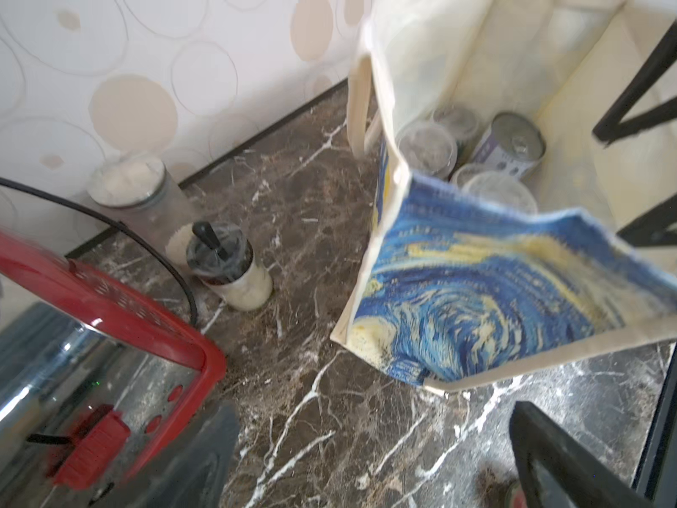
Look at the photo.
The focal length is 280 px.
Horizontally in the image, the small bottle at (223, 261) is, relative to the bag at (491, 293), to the left.
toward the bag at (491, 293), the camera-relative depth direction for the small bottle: closer
